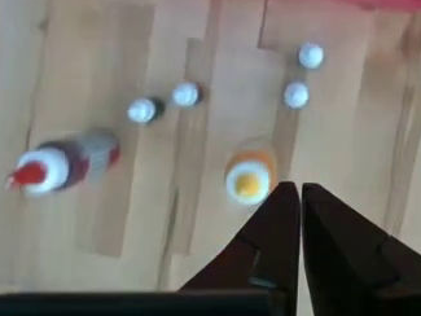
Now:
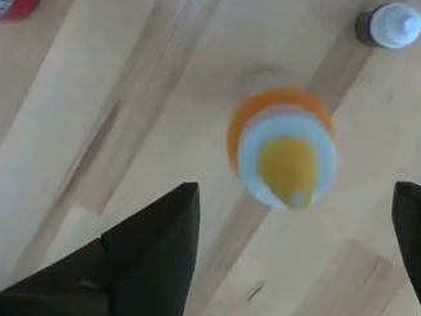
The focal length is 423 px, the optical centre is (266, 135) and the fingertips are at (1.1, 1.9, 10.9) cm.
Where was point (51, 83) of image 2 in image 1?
[139, 192]
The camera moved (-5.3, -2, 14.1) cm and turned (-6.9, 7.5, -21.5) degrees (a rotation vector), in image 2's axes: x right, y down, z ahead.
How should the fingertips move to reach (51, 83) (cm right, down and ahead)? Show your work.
Match in image 1: (139, 192)
Lens distortion: small
With the camera's turn undone = (139, 192) rotated by (6.9, -7.5, 21.5) degrees = (74, 80)
Parallax in x = 74 - 51 = 23 px
Pixels from centre = 74 - 266 = -192 px
Depth = (focal length * move right - pixels from centre * move ahead) / parallax = (423 * (-5.3) - (-192) * 14.1) / 23 = (-2241.9 - (-2707.2)) / 23 = 465.3 / 23 = 20.2 cm
Right of the camera = (x - centre x) * depth / focal length = (51 - 266) * 20.2 / 423 = -10.3 cm
Down from the camera = (y - centre y) * depth / focal length = (83 - 135) * 20.2 / 423 = -2.5 cm
From the fingertips = (right, down, depth) - fingertips = (-10.3, -2.5, 20.2) - (1.1, 1.9, 10.9) = (-11.4, -4.4, 9.3) cm
Between the fingers? no
